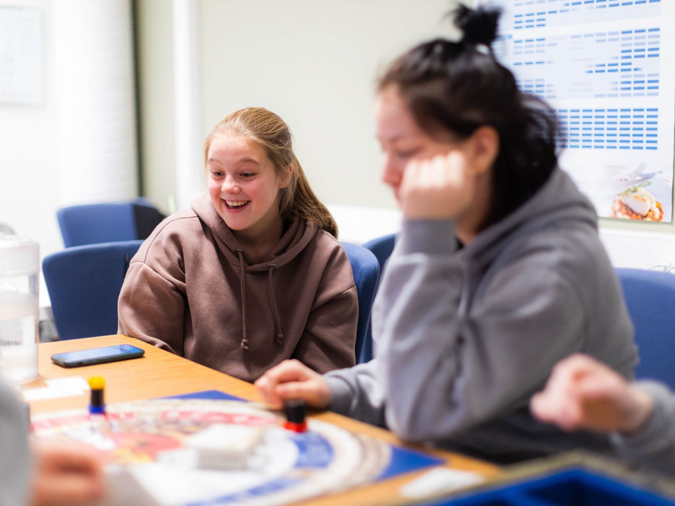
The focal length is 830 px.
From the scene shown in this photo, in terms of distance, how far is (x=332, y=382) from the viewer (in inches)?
51.6

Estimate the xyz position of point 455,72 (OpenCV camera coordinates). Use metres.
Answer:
(0.16, -0.25, 1.14)

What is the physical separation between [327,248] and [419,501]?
52.6 inches

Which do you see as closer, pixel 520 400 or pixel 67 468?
pixel 67 468

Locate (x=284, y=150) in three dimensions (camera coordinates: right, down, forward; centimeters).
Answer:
(-13, -26, 210)

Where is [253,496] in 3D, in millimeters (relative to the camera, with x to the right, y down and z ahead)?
(-95, 276, 947)

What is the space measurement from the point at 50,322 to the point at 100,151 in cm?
153

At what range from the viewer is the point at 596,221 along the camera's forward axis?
45.7 inches

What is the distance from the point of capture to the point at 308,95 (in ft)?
12.5

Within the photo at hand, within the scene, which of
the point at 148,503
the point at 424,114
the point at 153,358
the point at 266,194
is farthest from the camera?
the point at 266,194

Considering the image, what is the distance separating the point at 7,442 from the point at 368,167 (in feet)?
9.71

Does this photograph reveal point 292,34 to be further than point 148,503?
Yes

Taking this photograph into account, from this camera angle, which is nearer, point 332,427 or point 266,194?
point 332,427

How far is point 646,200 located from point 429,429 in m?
1.88

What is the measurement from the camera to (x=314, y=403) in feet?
4.17

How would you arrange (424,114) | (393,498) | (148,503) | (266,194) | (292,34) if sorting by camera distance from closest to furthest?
(148,503) → (393,498) → (424,114) → (266,194) → (292,34)

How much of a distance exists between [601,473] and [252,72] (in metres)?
3.52

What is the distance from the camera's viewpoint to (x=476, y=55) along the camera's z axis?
1.16 metres

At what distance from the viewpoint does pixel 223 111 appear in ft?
13.9

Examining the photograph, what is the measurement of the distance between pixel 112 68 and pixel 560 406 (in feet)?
13.6

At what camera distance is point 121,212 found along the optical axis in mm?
3707

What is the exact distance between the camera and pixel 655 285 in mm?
1475

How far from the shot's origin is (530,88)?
273cm
